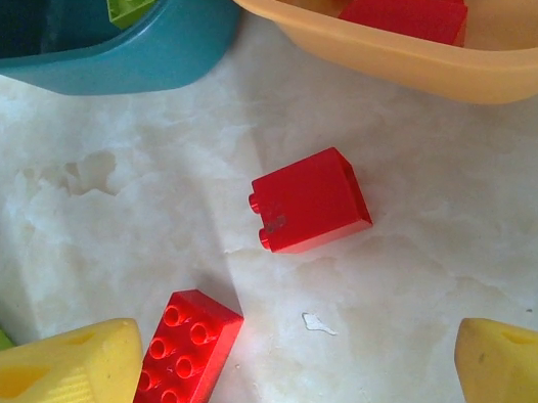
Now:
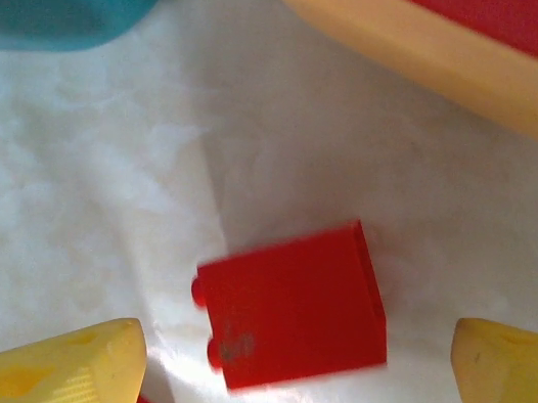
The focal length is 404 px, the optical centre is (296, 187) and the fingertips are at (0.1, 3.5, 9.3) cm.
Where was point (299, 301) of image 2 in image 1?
[309, 191]
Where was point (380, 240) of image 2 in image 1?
[366, 175]
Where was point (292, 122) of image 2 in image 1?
[305, 113]
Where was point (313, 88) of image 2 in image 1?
[317, 92]
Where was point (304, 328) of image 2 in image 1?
[313, 206]
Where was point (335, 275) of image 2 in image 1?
[329, 174]
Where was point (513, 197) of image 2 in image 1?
[444, 139]
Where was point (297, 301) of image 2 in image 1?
[308, 191]
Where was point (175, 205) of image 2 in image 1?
[237, 173]
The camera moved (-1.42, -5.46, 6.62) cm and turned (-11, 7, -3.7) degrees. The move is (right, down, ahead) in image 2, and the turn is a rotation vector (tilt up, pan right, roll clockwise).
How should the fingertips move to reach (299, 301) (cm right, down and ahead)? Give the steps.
In image 1: (309, 191)
Lens distortion: small
With the camera's turn undone = (309, 191) rotated by (11, -7, 3.7) degrees = (261, 112)
Disparity in y = 112 − 301 = -189 px
Pixels from centre = 112 − 187 = -75 px
Depth = (focal length × move down − pixels from centre × move ahead) ÷ disparity = (404 × (-5.46) − (-75) × 6.62) ÷ (-189) = (-2205.84 − (-496.5)) ÷ (-189) = -1709.34 ÷ (-189) = 9.0 cm
Right of the camera = (x − centre x) × depth ÷ focal length = (299 − 296) × 9.0 ÷ 404 = 0.1 cm
Down from the camera = (y − centre y) × depth ÷ focal length = (301 − 187) × 9.0 ÷ 404 = 2.5 cm
From the fingertips = (right, down, depth) − fingertips = (0.1, 2.5, 9.0) − (0.1, 3.5, 9.3) = (0.0, -1.0, -0.3) cm
Would the fingertips close on that exact spot? yes
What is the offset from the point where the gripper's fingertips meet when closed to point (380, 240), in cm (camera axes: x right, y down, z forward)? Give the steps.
In image 1: (366, 175)
Lens distortion: small
With the camera's turn undone = (366, 175) rotated by (11, -7, 3.7) degrees = (320, 100)
Disparity in y = 100 − 240 = -140 px
Pixels from centre = 100 − 187 = -87 px
Depth = (focal length × move down − pixels from centre × move ahead) ÷ disparity = (404 × (-5.46) − (-87) × 6.62) ÷ (-140) = (-2205.84 − (-575.94)) ÷ (-140) = -1629.9 ÷ (-140) = 11.6 cm
Right of the camera = (x − centre x) × depth ÷ focal length = (380 − 296) × 11.6 ÷ 404 = 2.4 cm
Down from the camera = (y − centre y) × depth ÷ focal length = (240 − 187) × 11.6 ÷ 404 = 1.5 cm
From the fingertips = (right, down, depth) − fingertips = (2.4, 1.5, 11.6) − (0.1, 3.5, 9.3) = (2.3, -2.0, 2.3) cm
Would the fingertips close on that exact spot? no
